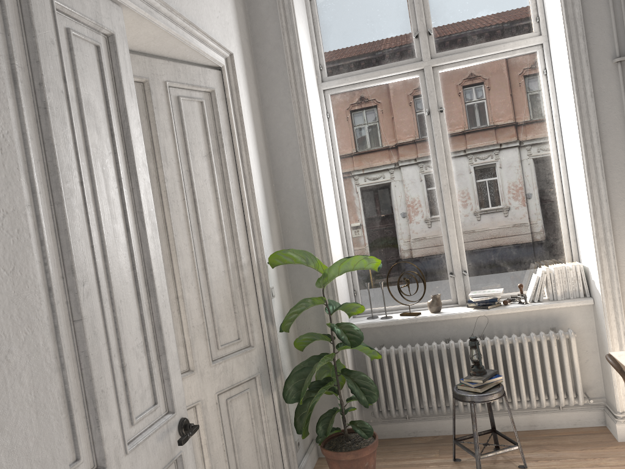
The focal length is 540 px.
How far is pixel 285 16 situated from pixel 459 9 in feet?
4.47

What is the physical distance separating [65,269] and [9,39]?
0.73m

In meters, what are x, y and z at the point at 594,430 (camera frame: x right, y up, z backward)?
(2.02, -1.37, -3.88)

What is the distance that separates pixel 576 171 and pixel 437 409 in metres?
1.98

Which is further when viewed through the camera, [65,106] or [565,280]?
[565,280]

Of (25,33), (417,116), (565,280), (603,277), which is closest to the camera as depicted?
(25,33)

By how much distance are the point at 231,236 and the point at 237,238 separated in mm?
43

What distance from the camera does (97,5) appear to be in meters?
2.15

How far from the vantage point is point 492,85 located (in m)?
4.19

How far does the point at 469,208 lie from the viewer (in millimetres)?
4283

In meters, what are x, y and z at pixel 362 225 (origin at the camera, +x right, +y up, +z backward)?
(0.41, 0.11, -4.48)

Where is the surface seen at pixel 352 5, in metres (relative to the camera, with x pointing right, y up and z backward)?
(0.32, 1.89, -4.39)

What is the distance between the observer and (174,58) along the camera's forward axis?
10.2ft

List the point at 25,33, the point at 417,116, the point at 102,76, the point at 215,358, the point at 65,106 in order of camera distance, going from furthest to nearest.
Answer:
the point at 417,116, the point at 215,358, the point at 102,76, the point at 65,106, the point at 25,33

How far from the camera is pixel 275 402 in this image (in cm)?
344

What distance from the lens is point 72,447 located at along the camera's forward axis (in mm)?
1694

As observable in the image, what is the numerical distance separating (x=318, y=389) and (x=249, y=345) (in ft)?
1.91

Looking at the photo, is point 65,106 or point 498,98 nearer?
point 65,106

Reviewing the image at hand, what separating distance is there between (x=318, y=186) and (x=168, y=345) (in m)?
2.00

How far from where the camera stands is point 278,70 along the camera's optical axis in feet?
13.2

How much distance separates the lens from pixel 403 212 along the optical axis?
4.40 meters

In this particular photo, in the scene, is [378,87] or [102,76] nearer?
[102,76]

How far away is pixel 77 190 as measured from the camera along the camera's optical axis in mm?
1866
